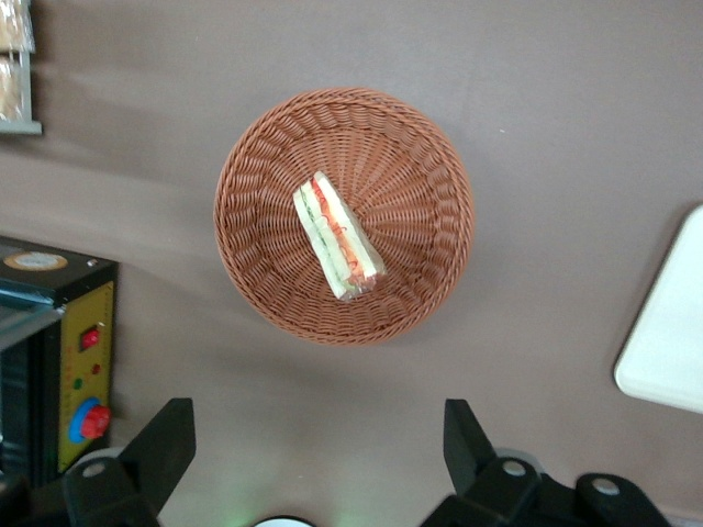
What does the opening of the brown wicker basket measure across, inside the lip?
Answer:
Around 27 centimetres
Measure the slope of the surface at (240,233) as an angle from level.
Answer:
Around 60°
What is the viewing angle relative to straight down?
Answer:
Around 16°
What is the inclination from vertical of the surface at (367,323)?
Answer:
Around 33°
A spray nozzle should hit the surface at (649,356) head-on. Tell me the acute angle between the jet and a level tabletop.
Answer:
Around 89°
